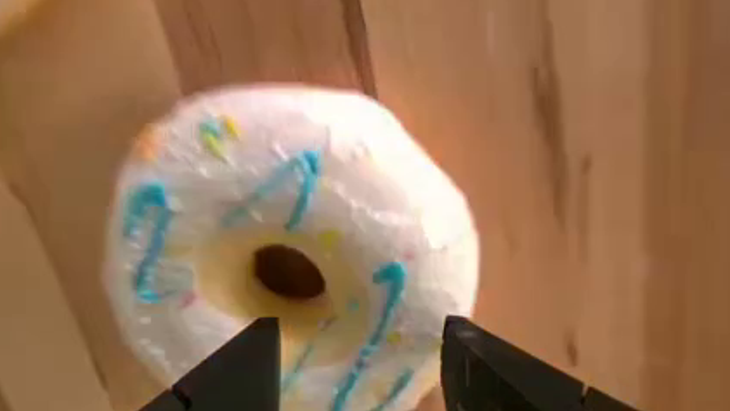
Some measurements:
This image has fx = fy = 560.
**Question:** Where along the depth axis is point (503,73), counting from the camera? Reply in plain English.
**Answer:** The depth is 124 millimetres.

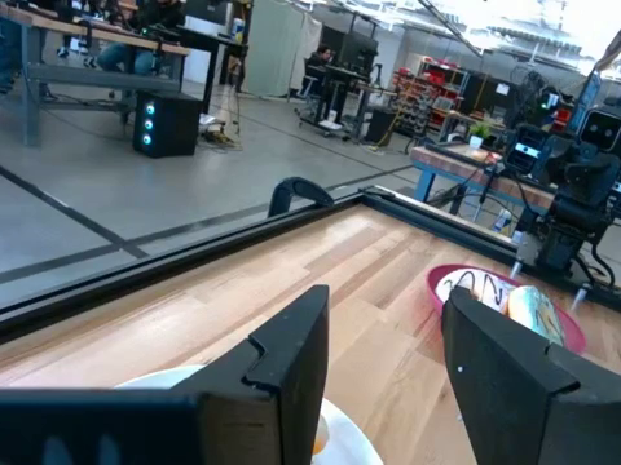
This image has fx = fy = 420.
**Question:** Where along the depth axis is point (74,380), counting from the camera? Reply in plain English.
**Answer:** The depth is 303 millimetres.

